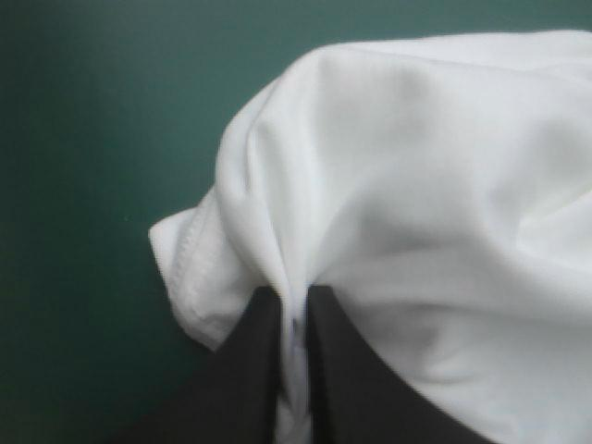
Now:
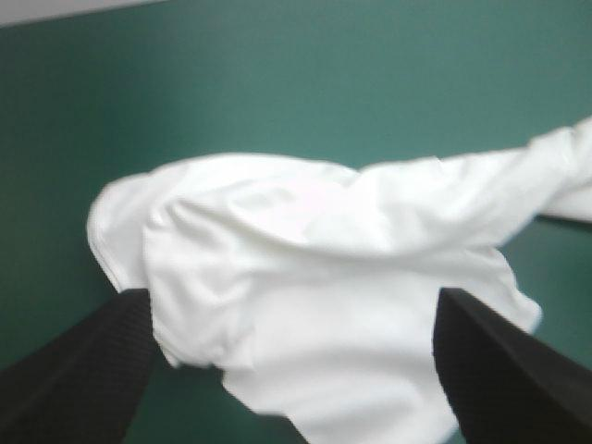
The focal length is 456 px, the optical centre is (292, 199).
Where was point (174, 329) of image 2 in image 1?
out of view
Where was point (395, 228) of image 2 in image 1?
out of view
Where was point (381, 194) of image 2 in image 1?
out of view
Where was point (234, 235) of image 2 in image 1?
out of view
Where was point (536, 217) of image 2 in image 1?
out of view
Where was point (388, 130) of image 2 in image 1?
out of view
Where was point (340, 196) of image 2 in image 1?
out of view
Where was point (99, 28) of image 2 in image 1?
out of view
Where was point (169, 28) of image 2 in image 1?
out of view
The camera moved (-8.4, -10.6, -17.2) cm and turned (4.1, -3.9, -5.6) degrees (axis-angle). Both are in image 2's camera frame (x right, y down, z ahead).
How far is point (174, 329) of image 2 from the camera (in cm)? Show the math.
In image 1: out of view, so can't triangulate
Estimated depth ≈ 31.3 cm
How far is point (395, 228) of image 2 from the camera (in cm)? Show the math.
In image 1: out of view, so can't triangulate
Estimated depth ≈ 34.9 cm
